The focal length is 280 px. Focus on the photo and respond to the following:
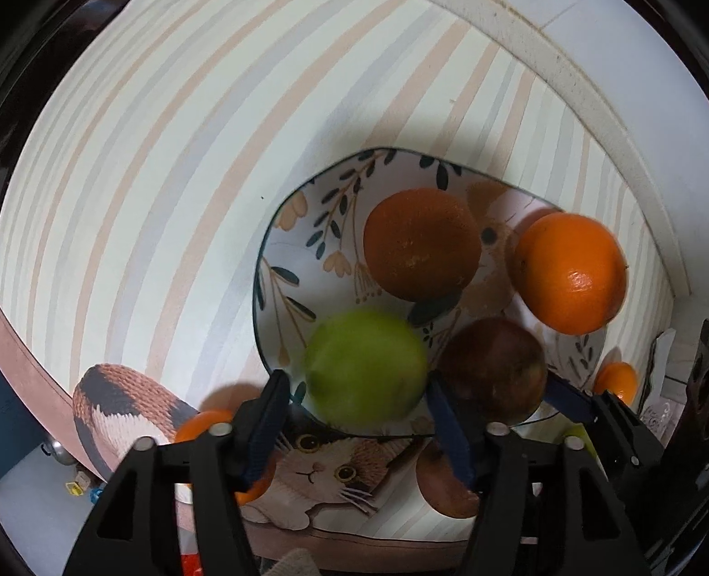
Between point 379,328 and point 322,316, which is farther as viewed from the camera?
point 322,316

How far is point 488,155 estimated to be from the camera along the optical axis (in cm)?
17.3

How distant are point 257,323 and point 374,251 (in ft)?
0.21

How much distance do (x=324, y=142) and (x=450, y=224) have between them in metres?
0.10

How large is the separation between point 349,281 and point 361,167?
6.2cm

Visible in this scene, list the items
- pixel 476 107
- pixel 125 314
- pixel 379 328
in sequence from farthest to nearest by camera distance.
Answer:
1. pixel 476 107
2. pixel 125 314
3. pixel 379 328

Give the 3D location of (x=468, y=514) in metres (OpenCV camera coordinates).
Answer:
(0.075, 0.148, 0.127)

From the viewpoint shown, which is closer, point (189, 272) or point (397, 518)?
point (189, 272)

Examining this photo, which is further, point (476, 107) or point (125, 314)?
point (476, 107)

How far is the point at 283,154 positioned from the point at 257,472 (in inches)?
6.28

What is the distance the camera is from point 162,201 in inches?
5.50

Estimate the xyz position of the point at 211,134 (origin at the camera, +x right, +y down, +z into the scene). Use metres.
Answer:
(-0.091, -0.099, 0.141)

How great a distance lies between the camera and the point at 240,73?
14.0cm

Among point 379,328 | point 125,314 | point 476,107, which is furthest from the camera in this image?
point 476,107

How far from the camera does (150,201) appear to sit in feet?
0.45

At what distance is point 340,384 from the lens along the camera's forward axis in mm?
101

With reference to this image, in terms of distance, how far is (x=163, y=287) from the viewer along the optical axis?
14.4 cm

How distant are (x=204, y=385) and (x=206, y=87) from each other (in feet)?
0.67

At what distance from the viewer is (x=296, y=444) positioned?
164mm

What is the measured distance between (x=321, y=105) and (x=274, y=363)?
0.16 meters

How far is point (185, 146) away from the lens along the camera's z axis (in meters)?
0.14

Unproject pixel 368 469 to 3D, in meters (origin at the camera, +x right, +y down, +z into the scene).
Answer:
(0.010, 0.133, 0.174)

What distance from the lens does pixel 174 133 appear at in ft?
0.45
